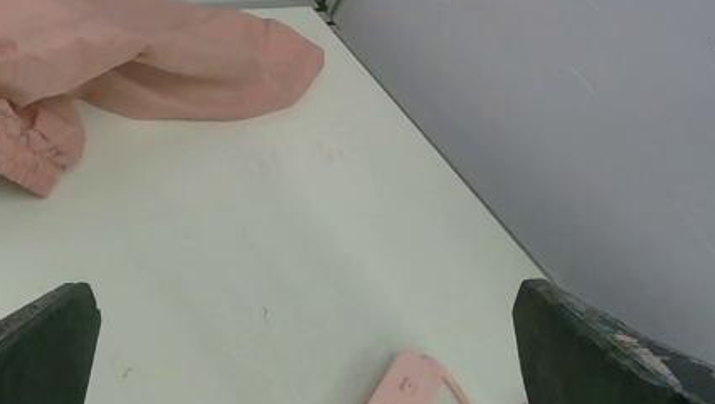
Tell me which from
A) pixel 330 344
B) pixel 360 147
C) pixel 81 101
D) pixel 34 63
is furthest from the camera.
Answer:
pixel 360 147

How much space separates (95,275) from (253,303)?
0.14 metres

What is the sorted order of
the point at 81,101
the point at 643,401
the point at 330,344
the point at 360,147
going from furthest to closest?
the point at 360,147 → the point at 81,101 → the point at 330,344 → the point at 643,401

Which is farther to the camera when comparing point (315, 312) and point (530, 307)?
point (315, 312)

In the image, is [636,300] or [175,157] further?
[636,300]

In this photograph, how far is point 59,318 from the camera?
4.87 inches

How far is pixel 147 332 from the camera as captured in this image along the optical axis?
555 millimetres

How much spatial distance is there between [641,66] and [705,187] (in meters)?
0.15

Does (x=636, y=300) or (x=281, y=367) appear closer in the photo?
(x=281, y=367)

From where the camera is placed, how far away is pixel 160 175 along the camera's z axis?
26.26 inches

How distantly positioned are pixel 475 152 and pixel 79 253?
1.867 feet

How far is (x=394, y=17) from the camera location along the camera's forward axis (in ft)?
3.33

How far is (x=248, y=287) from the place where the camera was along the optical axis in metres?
0.63

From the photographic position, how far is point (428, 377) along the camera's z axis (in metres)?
0.63

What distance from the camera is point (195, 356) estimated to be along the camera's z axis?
0.56 metres

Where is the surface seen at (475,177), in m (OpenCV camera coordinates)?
(0.156, -0.033, 0.991)

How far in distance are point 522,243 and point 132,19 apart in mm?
566

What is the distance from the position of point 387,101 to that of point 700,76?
359 millimetres

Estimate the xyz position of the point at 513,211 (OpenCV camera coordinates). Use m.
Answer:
(0.202, 0.012, 0.965)

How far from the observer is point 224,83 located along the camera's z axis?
0.74 meters

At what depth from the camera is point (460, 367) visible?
694mm

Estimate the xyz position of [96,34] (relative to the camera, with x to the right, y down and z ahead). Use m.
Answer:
(-0.205, -0.131, 0.556)

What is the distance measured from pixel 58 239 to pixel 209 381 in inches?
6.56
